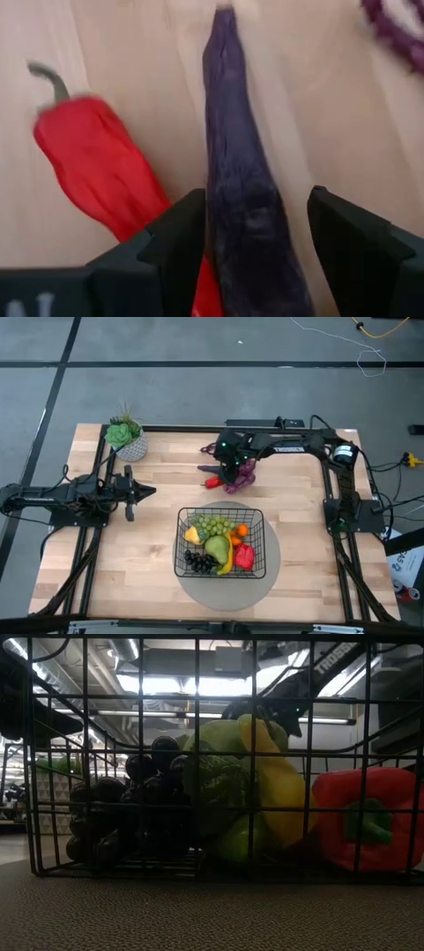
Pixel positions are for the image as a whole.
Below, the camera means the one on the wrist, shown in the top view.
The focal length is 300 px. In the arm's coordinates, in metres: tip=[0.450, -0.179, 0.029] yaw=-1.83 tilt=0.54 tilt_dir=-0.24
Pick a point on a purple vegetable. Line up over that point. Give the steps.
Purple vegetable: pixel (237, 185)
Where the gripper would land: (260, 201)
Offset right in the image ≈ -0.009 m
Offset up in the image ≈ 0.005 m
Image right, in the arm's axes = (cos(yaw), sin(yaw)) = (cos(-1.83), sin(-1.83)) = (-0.256, -0.967)
Image up, in the arm's axes = (-sin(yaw), cos(yaw)) = (0.967, -0.256)
Move = offset right × image right + offset up × image up = -0.009 × (-0.256, -0.967) + 0.005 × (0.967, -0.256) = (0.007, 0.007) m
Goal = tip + move = (0.450, -0.179) + (0.007, 0.007) = (0.457, -0.172) m
Distance to move = √(0.007² + 0.007²) = 0.010 m
Already lined up (within 0.02 m)? 0.010 < 0.02, so yes
